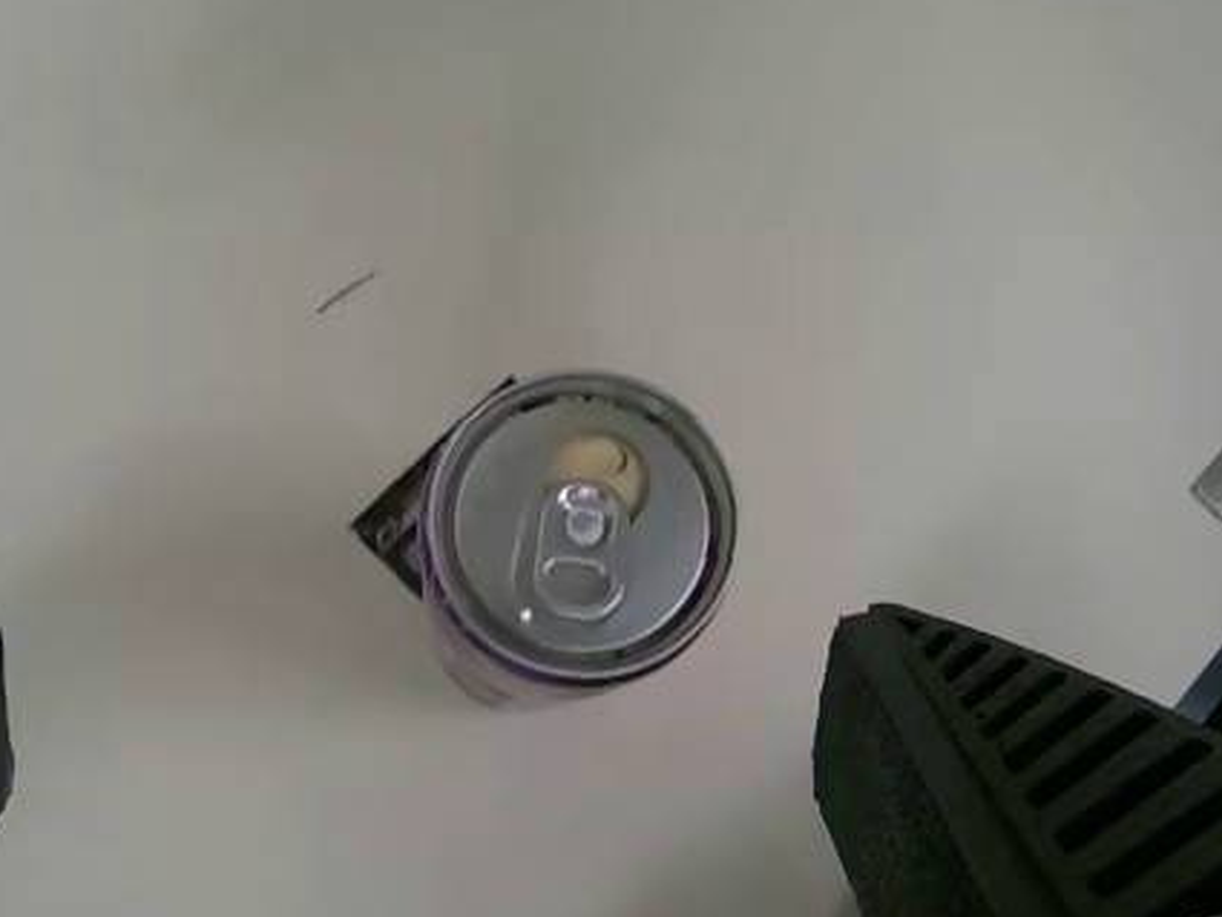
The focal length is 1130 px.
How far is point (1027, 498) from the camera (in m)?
0.359
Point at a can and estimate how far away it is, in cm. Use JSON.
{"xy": [582, 507], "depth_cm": 19.6}
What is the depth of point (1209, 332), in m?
0.372
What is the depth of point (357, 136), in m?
0.368
